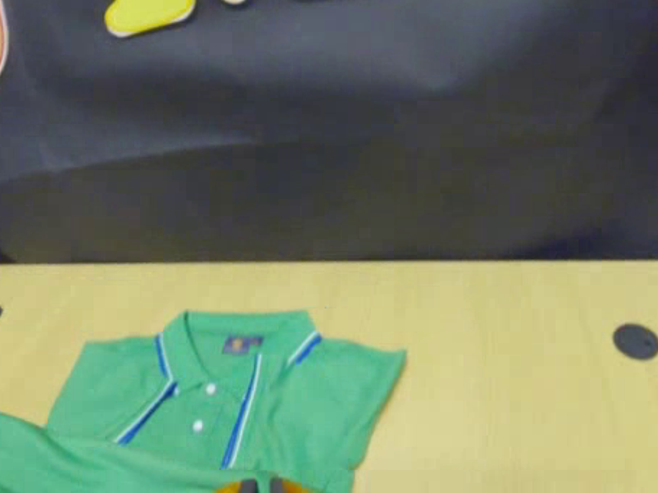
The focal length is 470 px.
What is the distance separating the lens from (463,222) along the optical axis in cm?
51.6

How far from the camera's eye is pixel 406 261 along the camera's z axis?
22.30 inches

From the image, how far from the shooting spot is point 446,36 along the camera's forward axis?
386 mm

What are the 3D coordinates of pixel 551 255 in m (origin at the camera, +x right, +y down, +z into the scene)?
(0.278, 0.007, 0.525)

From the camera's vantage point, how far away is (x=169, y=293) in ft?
1.859

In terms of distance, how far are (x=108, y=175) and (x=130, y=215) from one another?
7.2 centimetres

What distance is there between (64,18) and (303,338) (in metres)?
0.510

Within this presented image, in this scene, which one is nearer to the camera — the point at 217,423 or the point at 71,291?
the point at 217,423

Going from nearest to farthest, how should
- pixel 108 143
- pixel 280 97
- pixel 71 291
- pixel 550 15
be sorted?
pixel 550 15 → pixel 280 97 → pixel 108 143 → pixel 71 291

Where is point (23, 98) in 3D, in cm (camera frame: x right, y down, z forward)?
(-38.7, -23.4, 48.0)

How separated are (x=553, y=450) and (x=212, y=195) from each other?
0.475 meters

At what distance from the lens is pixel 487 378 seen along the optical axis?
0.391 m

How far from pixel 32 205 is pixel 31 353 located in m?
0.260

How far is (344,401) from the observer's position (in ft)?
1.255

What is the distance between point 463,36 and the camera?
1.254 feet

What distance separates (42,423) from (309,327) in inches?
12.20

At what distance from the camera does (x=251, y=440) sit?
1.145 ft

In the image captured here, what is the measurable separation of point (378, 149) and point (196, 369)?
317mm

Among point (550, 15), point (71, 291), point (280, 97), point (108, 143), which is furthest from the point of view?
point (71, 291)

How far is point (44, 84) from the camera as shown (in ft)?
1.542

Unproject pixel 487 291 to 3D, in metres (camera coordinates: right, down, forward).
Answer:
(0.180, 0.055, 0.500)

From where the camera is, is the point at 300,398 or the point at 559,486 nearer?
the point at 559,486

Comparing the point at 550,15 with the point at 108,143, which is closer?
the point at 550,15
